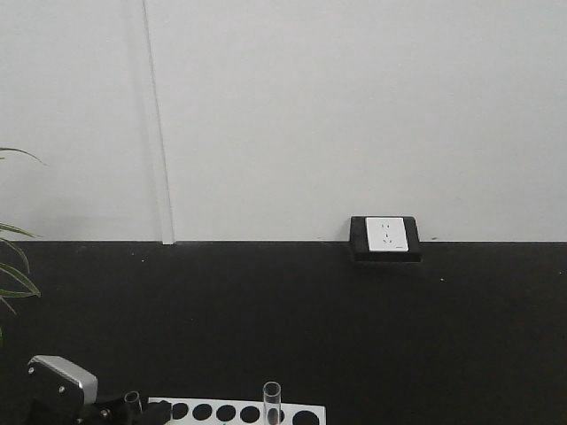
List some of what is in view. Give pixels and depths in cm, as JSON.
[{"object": "green potted spider plant", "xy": [11, 289], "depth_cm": 86.9}]
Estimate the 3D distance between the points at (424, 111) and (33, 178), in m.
0.882
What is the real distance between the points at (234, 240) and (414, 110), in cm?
50.3
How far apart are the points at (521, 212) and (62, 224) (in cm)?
108.7
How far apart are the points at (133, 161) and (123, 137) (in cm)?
5.6
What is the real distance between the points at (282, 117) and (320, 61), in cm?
13.7
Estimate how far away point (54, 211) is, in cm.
103.4
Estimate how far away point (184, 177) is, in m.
0.983
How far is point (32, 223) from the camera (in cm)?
103.8
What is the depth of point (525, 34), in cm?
85.2
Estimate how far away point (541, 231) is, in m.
1.032
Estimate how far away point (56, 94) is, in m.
0.913
